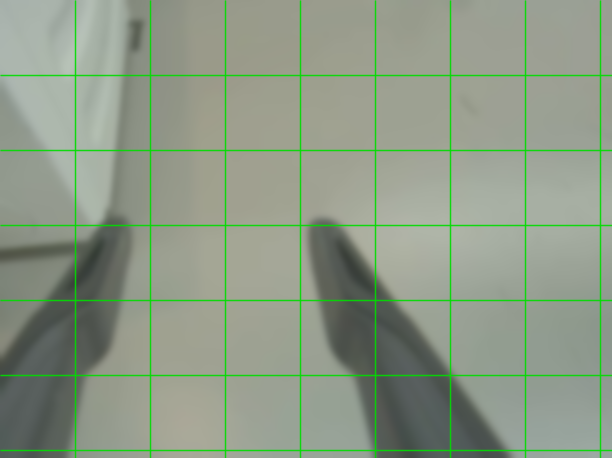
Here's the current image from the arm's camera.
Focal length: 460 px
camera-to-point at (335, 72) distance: 24.9 inches
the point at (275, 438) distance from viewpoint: 15.2 inches
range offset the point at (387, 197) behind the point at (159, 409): 5.4 inches
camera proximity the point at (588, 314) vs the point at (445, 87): the point at (588, 314)
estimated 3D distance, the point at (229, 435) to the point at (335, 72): 18.4 inches
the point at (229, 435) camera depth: 15.1 inches
